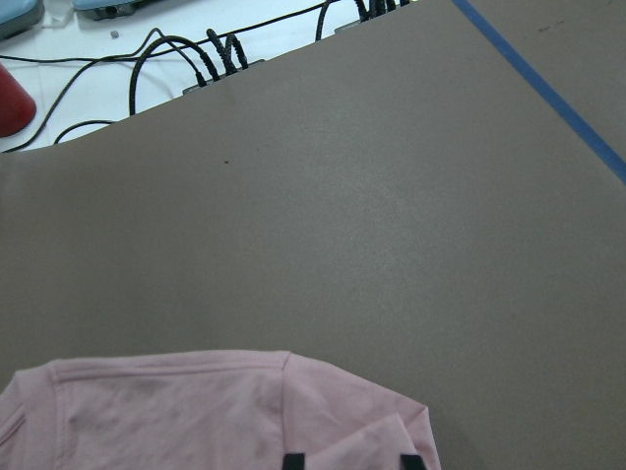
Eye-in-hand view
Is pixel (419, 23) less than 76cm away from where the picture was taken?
yes
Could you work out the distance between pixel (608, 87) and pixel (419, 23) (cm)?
approx. 14.3cm
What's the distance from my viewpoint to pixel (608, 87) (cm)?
approx. 30.1cm
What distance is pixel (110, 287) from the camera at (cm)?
approx. 27.7cm
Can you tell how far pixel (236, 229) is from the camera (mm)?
approx. 286mm
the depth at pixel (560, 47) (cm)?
approx. 32.4cm
